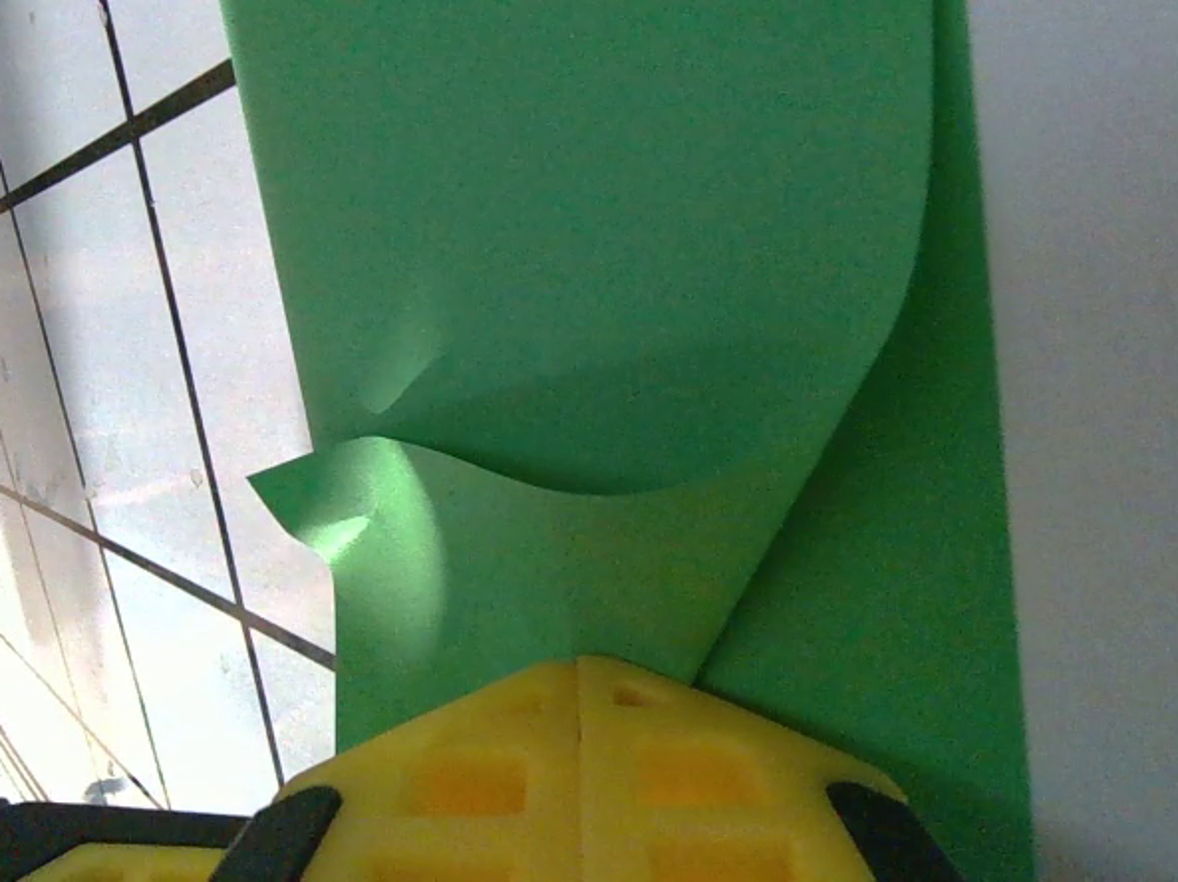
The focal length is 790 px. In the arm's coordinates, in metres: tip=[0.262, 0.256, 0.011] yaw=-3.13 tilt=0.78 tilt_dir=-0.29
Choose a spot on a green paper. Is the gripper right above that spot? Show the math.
Green paper: pixel (477, 575)
Going straight down, the gripper lands at: (589, 695)
Offset right in the image: about -0.017 m
Offset up in the image: about 0.011 m
Image right, in the arm's axes = (cos(yaw), sin(yaw)) = (cos(-3.13), sin(-3.13)) = (-1.000, -0.012)
Image up, in the arm's axes = (-sin(yaw), cos(yaw)) = (0.012, -1.000)
Move = offset right * image right + offset up * image up = -0.017 * (-1.000, -0.012) + 0.011 * (0.012, -1.000) = (0.017, -0.011) m
New position = tip + move = (0.262, 0.256) + (0.017, -0.011) = (0.279, 0.245) m
Distance to move = sqrt(0.017^2 + (-0.011)^2) = 0.02025 m
Lined up (within 0.02 m)? 0.02025 >= 0.02, so no
